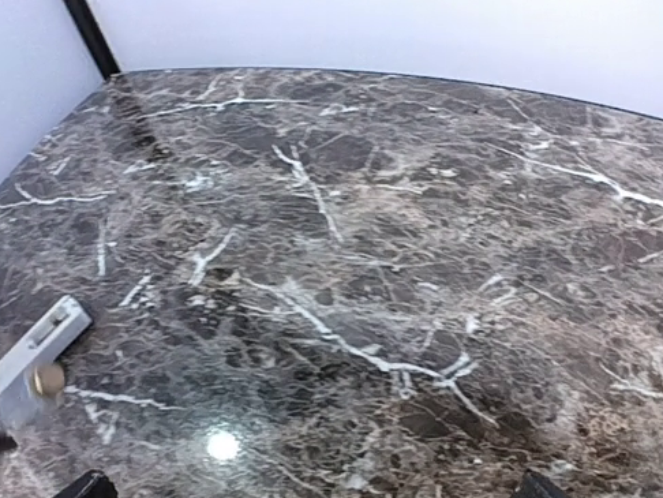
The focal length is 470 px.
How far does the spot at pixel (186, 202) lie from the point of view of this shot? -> 18.6 inches
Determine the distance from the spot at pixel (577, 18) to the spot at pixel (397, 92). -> 9.2 inches
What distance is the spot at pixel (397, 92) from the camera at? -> 21.2 inches
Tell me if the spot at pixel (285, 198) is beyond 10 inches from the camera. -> yep
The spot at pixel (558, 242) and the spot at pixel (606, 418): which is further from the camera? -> the spot at pixel (558, 242)
